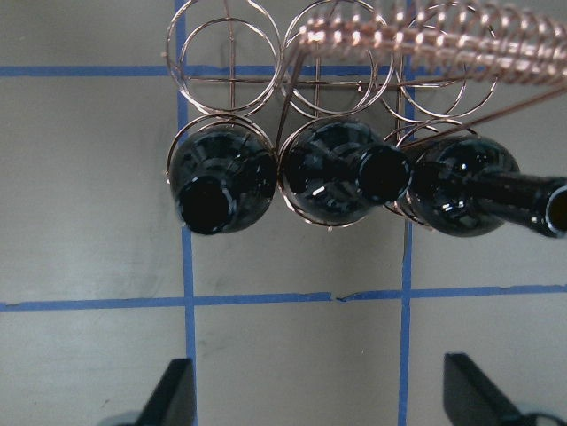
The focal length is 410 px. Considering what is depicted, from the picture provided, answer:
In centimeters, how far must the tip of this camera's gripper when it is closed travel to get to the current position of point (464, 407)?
5.5

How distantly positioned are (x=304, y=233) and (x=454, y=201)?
0.644 ft

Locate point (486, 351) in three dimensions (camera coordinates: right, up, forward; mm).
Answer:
(228, -162, 471)

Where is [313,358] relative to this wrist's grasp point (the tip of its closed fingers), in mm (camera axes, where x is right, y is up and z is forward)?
(16, -105, 298)

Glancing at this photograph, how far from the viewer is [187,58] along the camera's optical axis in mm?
413

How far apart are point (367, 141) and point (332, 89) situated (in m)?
0.184

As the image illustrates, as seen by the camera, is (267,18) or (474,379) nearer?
(474,379)

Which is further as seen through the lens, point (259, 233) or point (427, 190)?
point (259, 233)

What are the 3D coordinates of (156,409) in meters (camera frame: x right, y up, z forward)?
(-0.036, -0.054, 0.111)

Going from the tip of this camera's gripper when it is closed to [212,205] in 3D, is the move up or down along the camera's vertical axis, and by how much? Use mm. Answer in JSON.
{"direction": "up", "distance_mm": 62}

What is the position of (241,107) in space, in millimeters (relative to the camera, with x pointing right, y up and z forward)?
(-49, 105, 420)

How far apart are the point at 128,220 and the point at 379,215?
0.877 ft

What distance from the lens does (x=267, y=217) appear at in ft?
1.435

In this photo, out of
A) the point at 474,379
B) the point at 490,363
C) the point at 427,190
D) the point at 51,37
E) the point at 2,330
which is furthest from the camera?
the point at 490,363

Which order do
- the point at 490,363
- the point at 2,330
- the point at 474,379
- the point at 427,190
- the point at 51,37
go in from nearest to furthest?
the point at 474,379
the point at 427,190
the point at 51,37
the point at 2,330
the point at 490,363

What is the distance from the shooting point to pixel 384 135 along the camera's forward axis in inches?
17.04

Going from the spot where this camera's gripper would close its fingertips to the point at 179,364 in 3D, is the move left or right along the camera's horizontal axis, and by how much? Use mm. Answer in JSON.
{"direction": "left", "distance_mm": 48}

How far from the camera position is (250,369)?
1.491ft

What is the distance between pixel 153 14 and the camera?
406 mm

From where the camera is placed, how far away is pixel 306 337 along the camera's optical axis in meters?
0.455

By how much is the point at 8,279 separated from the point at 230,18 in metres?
0.354

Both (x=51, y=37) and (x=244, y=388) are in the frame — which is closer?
(x=51, y=37)

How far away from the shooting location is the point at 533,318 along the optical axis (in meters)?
0.471

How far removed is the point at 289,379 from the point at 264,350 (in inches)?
1.76

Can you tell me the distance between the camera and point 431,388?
471 millimetres

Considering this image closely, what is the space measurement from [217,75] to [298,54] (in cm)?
8.6

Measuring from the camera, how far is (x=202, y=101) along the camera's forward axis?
1.375ft
